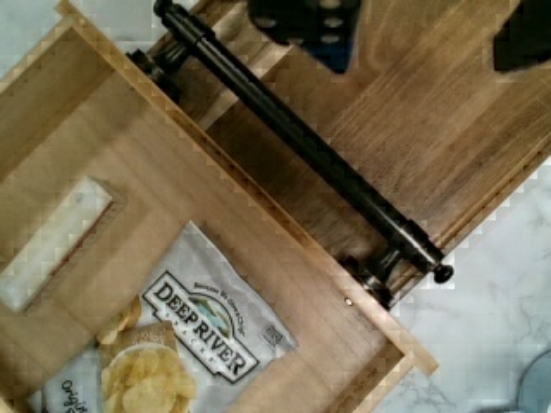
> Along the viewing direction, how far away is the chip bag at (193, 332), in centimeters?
Roughly 40.8 centimeters.
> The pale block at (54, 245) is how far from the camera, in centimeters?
I'd estimate 43.2 centimeters.
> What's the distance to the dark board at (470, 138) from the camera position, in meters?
Looks like 0.443 meters.
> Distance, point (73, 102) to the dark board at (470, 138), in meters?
I get 0.341 meters.
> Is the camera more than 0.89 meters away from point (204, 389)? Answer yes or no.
No
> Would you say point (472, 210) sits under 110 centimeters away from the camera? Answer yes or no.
Yes
